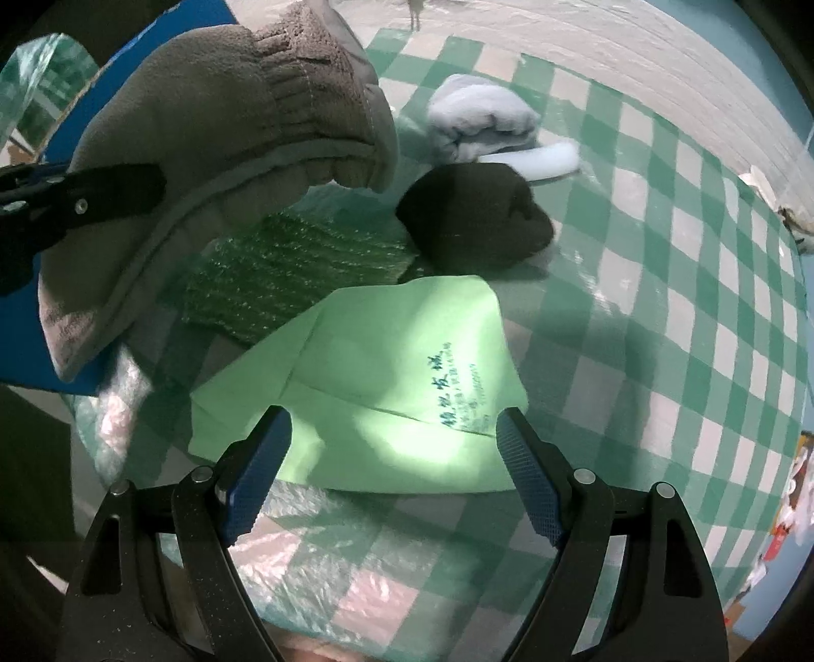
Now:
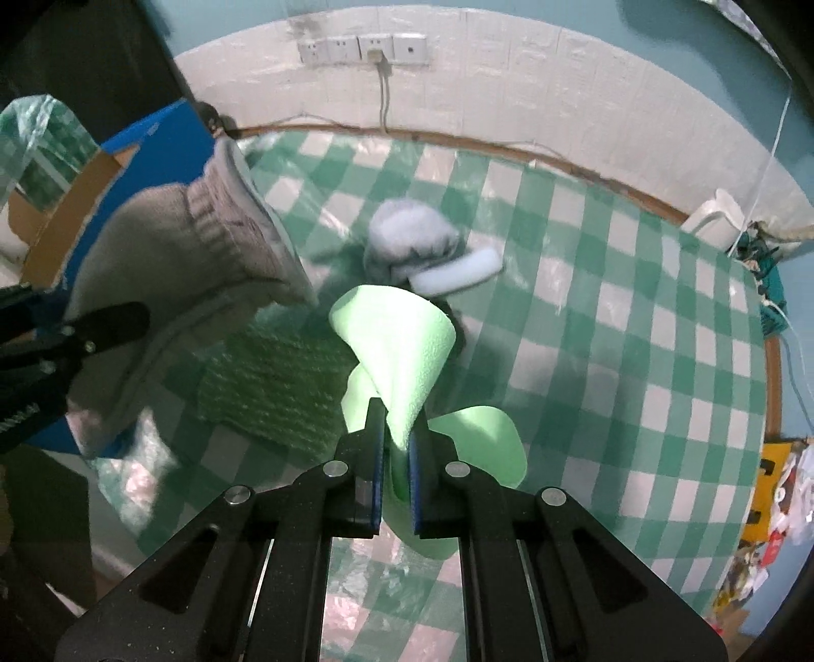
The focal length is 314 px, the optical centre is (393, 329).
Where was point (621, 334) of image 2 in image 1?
[694, 264]
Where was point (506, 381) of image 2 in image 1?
[593, 290]
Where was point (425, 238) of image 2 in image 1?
[505, 108]
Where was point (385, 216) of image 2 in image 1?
[453, 89]
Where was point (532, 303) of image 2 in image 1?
[611, 211]
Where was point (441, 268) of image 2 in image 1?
[514, 154]
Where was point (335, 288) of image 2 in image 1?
hidden
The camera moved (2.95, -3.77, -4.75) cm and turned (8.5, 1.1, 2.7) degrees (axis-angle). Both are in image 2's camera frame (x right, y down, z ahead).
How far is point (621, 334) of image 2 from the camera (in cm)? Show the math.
Same point in image 1: (694, 264)
Lens distortion: too large to triangulate
Depth ≈ 19.5 cm
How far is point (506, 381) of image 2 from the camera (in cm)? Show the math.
Same point in image 1: (593, 290)
Lens distortion: too large to triangulate
Depth ≈ 19.7 cm
